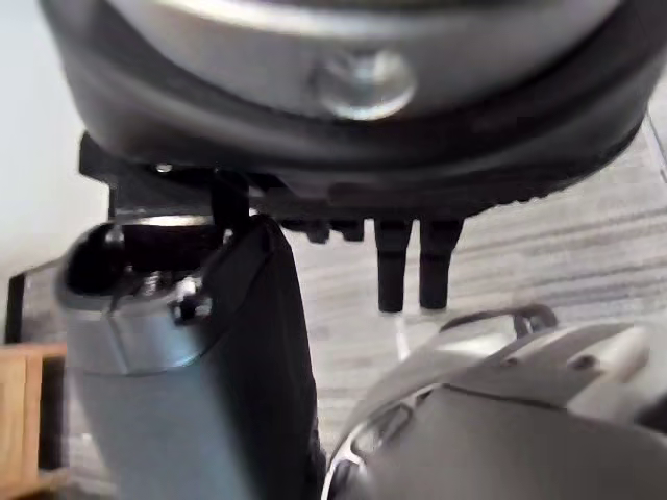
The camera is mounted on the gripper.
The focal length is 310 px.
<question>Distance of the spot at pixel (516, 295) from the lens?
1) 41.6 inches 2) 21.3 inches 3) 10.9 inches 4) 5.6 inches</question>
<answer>2) 21.3 inches</answer>
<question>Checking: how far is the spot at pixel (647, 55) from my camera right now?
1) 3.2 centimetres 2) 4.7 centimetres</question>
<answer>2) 4.7 centimetres</answer>
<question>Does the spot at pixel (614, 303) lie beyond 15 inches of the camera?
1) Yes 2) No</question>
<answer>1) Yes</answer>
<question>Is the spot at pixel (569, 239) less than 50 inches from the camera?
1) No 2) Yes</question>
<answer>2) Yes</answer>
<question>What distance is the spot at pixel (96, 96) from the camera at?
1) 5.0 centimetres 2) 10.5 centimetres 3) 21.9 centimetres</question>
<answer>1) 5.0 centimetres</answer>
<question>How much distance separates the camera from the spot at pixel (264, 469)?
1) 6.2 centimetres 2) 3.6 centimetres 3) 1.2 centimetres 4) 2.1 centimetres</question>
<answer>1) 6.2 centimetres</answer>
